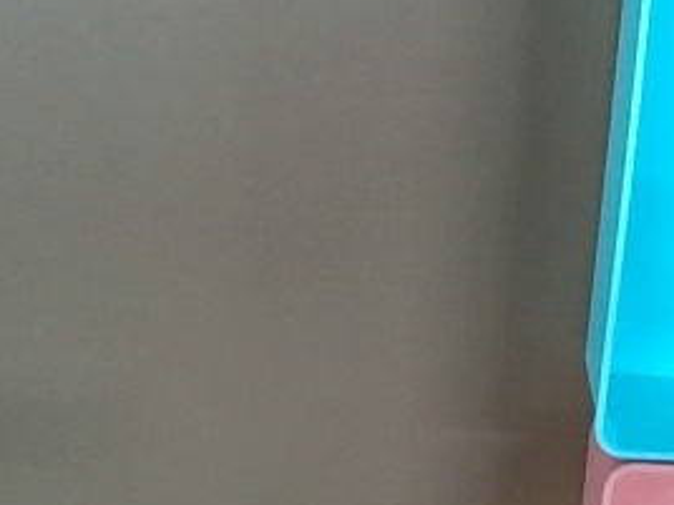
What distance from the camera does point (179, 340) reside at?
56.7 cm

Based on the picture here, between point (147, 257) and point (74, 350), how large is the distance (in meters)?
0.071

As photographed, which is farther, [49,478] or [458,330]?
[49,478]

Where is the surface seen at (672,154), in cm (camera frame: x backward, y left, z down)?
(-51.7, -18.4, -5.4)

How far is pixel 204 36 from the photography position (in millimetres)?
533

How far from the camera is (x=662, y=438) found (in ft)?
1.534

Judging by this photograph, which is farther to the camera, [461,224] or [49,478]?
[49,478]

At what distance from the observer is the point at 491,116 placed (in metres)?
0.524

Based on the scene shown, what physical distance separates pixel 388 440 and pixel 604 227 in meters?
0.179

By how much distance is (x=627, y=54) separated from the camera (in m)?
0.465

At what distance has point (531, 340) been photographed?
1.789ft

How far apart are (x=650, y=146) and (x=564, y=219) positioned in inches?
2.41

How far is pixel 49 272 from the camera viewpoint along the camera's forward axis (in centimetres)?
56.7

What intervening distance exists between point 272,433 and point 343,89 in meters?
0.202

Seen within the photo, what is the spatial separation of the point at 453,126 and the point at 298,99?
8.6 cm

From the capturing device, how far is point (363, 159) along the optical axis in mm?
536

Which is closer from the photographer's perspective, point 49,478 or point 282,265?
point 282,265

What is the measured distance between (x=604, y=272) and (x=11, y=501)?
14.69 inches

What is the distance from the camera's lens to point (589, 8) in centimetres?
50.8

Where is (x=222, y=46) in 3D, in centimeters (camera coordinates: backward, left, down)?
(-53.3, 6.0, -11.0)

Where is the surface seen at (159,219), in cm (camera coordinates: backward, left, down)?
(-55.5, 9.7, -1.8)
